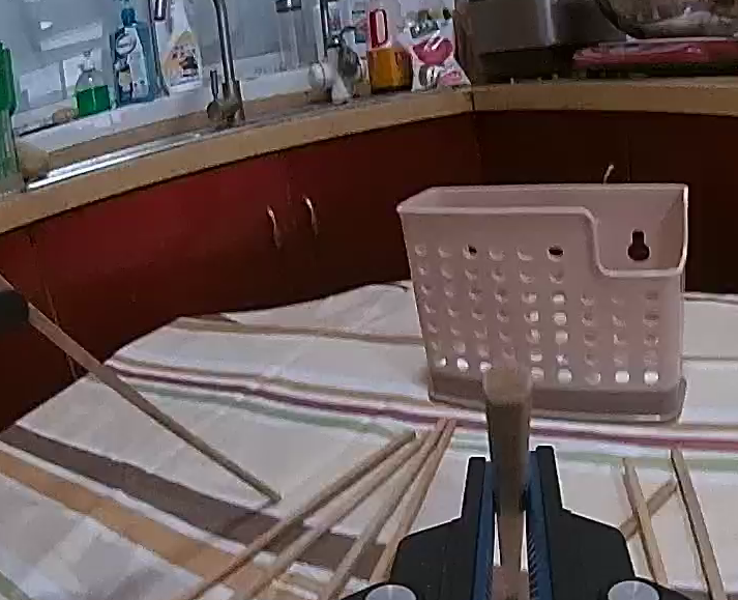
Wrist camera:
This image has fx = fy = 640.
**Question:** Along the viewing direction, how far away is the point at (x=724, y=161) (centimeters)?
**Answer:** 68.1

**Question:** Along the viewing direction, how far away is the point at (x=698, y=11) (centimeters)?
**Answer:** 86.0

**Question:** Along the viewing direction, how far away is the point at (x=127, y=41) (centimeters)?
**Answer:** 130.5

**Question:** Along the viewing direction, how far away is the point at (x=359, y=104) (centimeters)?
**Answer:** 108.6

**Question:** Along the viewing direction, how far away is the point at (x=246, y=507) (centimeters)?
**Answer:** 38.3

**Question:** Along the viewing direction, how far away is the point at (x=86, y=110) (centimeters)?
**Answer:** 132.3

